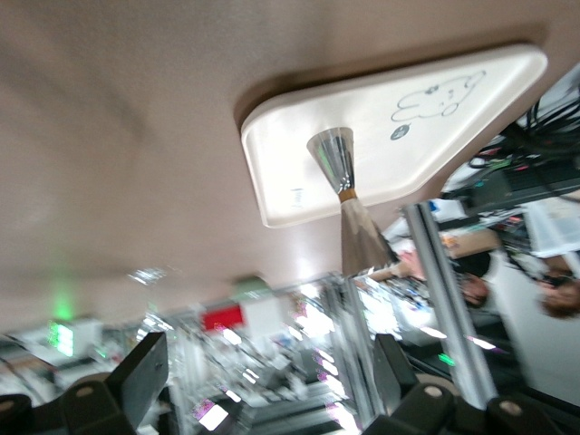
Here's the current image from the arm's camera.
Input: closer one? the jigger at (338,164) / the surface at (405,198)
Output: the jigger at (338,164)
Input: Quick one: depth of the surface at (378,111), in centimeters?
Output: 27.0 centimeters
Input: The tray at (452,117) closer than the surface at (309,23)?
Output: no
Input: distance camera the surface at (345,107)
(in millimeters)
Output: 253 millimeters
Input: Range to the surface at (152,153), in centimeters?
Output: 25.3 centimeters
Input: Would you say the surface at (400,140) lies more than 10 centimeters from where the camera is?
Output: yes
